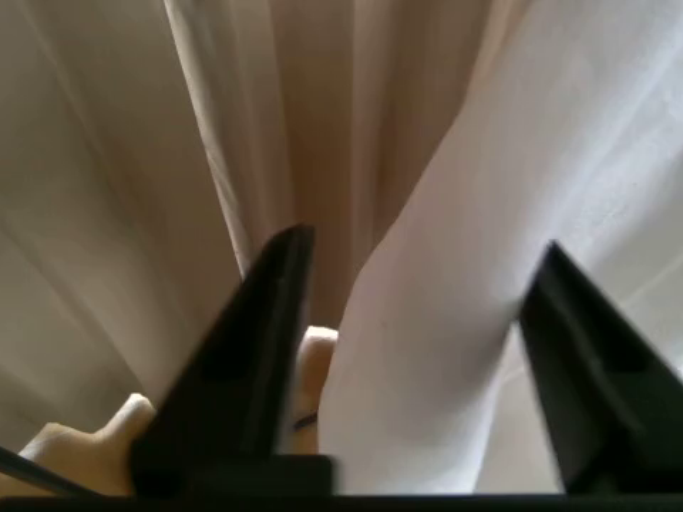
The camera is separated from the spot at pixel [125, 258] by 713 millimeters.
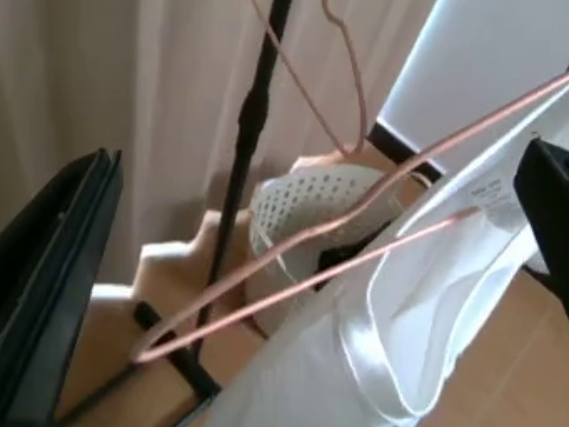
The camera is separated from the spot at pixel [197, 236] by 1422 millimeters.
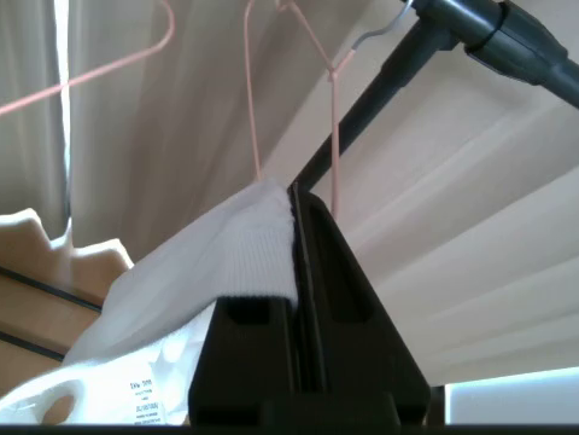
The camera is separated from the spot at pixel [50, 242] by 1086 millimeters.
